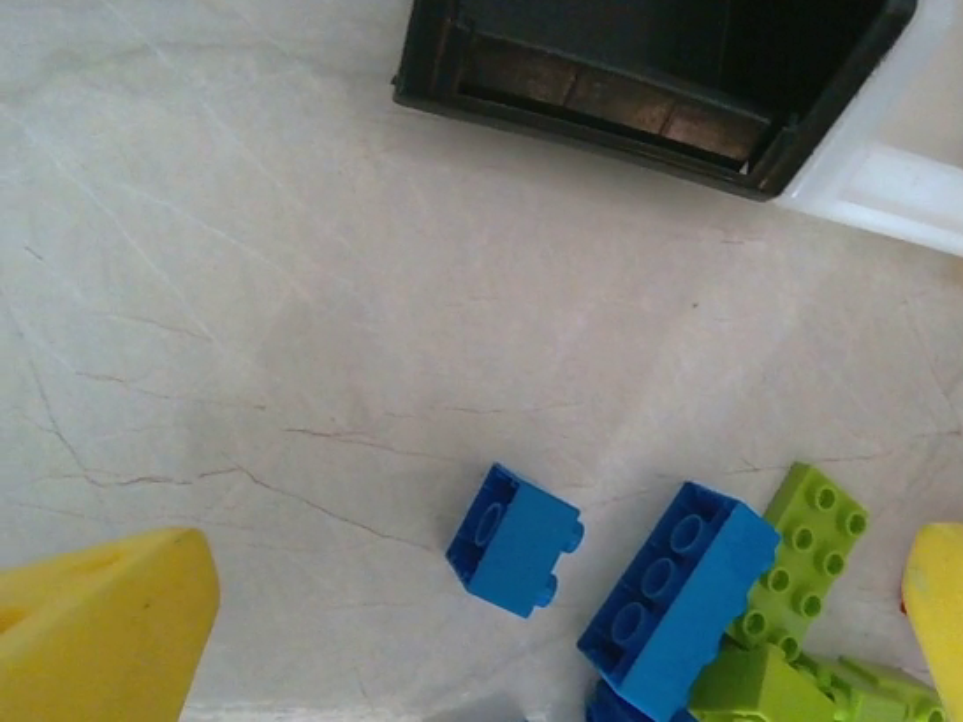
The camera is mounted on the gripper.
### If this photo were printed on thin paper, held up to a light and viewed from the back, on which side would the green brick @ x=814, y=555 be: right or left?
left

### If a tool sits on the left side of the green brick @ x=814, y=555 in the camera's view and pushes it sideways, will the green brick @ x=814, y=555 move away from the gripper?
yes

